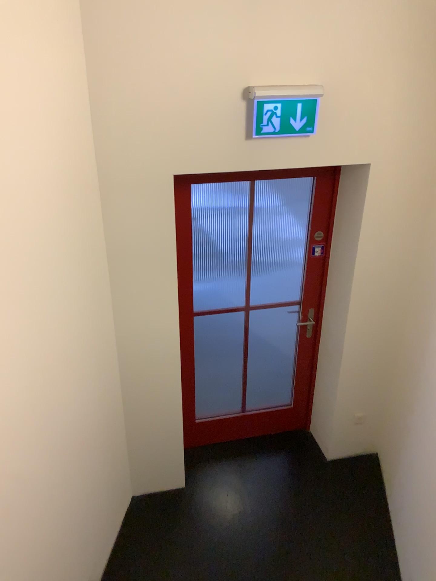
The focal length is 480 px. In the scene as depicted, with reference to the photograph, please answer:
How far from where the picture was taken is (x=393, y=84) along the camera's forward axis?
92.9 inches

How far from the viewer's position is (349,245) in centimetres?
285

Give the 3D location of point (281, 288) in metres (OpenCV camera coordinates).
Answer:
(0.57, 0.04, 4.28)

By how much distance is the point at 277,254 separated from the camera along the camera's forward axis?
4.22m

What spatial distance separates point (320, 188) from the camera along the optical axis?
115 inches

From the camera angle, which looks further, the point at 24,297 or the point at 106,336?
the point at 106,336

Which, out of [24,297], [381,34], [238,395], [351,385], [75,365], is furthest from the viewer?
[238,395]

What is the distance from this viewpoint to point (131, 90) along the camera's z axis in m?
2.11

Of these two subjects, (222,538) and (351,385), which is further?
(351,385)

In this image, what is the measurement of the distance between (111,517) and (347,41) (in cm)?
280

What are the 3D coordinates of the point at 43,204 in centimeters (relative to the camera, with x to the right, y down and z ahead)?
(-62, -29, 173)

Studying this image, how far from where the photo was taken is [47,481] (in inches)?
76.0

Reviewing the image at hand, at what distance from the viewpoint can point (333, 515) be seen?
3.05 metres

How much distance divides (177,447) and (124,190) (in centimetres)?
170

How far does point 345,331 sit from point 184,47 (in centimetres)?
185

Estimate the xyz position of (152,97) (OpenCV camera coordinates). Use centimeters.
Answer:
(-29, -83, 214)

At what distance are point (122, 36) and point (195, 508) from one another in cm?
270

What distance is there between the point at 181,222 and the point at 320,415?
5.84 ft

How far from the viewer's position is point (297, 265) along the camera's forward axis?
4.07 metres

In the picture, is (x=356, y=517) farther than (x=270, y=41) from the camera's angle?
Yes

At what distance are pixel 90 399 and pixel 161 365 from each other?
54 centimetres

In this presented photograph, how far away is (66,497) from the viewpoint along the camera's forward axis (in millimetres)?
2117

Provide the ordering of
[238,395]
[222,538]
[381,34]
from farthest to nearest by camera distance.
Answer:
[238,395] > [222,538] > [381,34]
